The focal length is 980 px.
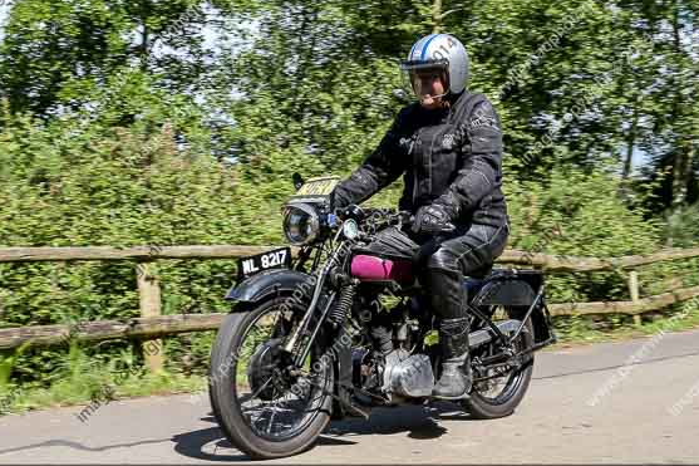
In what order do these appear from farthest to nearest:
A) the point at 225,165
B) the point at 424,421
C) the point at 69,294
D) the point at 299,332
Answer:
the point at 225,165, the point at 69,294, the point at 424,421, the point at 299,332

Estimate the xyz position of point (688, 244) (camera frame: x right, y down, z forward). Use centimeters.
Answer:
(774, 25, 2285)

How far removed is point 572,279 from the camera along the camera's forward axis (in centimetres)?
1329

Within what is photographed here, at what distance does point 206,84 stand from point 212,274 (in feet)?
54.1

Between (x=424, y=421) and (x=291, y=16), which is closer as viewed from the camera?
(x=424, y=421)

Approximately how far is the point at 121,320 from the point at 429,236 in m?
2.97

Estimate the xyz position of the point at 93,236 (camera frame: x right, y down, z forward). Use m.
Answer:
(-2.35, 0.04, 8.83)

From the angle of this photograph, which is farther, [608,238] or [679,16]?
[679,16]

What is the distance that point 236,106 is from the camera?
23.7 metres

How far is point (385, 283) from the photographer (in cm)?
581

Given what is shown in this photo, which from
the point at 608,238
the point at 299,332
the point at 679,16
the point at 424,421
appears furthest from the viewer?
the point at 679,16

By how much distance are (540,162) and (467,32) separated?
406 centimetres

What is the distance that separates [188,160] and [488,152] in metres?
5.00

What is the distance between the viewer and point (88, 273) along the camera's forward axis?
336 inches

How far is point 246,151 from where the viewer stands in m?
20.4

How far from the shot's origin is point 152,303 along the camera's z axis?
8.13 m

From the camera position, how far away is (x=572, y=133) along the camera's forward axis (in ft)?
87.2

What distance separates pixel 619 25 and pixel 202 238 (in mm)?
18867

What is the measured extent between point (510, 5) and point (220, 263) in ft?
59.1

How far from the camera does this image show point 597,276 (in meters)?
13.8

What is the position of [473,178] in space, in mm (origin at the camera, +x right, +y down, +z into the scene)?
(745, -325, 5916)

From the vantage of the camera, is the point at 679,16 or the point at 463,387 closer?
the point at 463,387

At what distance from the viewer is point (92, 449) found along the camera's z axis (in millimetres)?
5611
